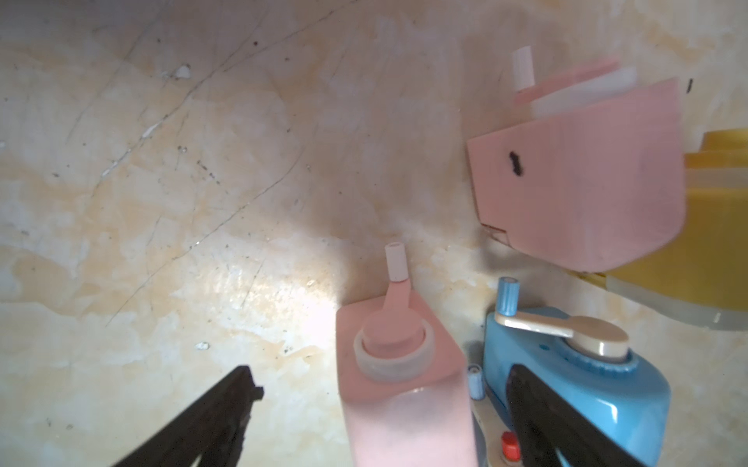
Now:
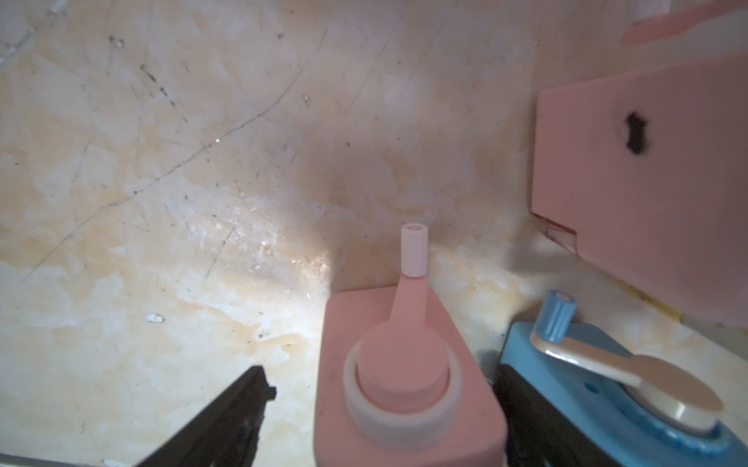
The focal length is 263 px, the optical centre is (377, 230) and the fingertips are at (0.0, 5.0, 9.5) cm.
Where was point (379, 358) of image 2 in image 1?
[376, 327]
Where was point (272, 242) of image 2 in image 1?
[290, 271]
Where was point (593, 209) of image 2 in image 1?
[510, 214]
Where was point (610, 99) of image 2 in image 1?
[500, 144]
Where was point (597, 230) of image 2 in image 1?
[516, 227]
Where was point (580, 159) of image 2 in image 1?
[496, 182]
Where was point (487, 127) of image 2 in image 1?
[437, 168]
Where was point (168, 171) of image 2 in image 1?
[214, 229]
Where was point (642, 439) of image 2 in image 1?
[579, 373]
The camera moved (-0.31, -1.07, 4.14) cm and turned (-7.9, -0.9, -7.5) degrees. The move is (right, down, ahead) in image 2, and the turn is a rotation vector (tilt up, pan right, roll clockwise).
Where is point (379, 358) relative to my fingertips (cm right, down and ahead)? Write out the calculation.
Match in image 1: (376, 327)
Lens distortion: small
Corrected for the turn = (376, 327) rotated by (7.9, 0.9, 7.5) degrees = (370, 287)
Disparity in y = 287 - 358 = -71 px
Pixels from centre = 287 - 230 = 57 px
Depth = (focal length * move down - pixels from centre * move ahead) / disparity = (263 * (-1.07) - 57 * 4.14) / (-71) = (-281.41 - 235.98) / (-71) = -517.39 / (-71) = 7.3 cm
Right of the camera: about 0.0 cm
Down from the camera: about 3.3 cm
Offset = (right, down, depth) - fingertips = (0.0, 3.3, 7.3) - (0.0, 5.0, 9.5) = (0.0, -1.7, -2.2) cm
Would the fingertips close on that exact spot? no
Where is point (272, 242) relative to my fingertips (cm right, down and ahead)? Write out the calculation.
Match in image 1: (290, 271)
Lens distortion: small
Corrected for the turn = (290, 271) rotated by (7.9, 0.9, 7.5) degrees = (293, 223)
Disparity in x = 293 - 272 = 21 px
Pixels from centre = 293 - 377 = -84 px
Depth = (focal length * move right - pixels from centre * move ahead) / disparity = (263 * (-0.31) - (-84) * 4.14) / 21 = (-81.53 - (-347.76)) / 21 = 266.23 / 21 = 12.7 cm
Right of the camera = (x - centre x) * depth / focal length = (272 - 377) * 12.7 / 263 = -5.1 cm
Down from the camera = (y - centre y) * depth / focal length = (242 - 230) * 12.7 / 263 = 0.6 cm
Offset = (right, down, depth) - fingertips = (-5.1, 0.6, 12.7) - (0.0, 5.0, 9.5) = (-5.1, -4.4, 3.2) cm
Would the fingertips close on that exact spot? no
